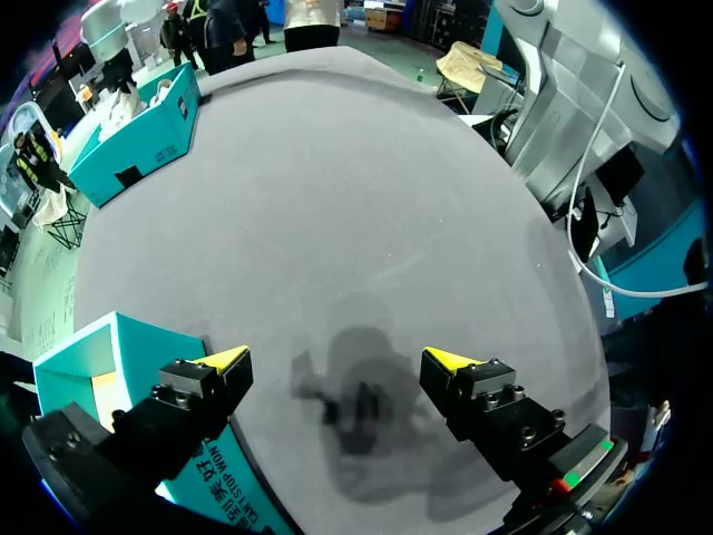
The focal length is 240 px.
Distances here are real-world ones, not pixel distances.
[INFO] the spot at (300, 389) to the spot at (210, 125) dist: 0.568 metres
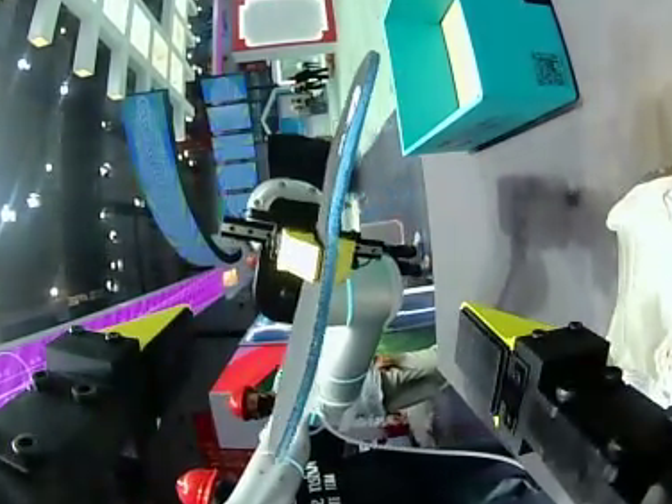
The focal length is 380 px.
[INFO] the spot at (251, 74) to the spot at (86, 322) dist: 6.318 metres
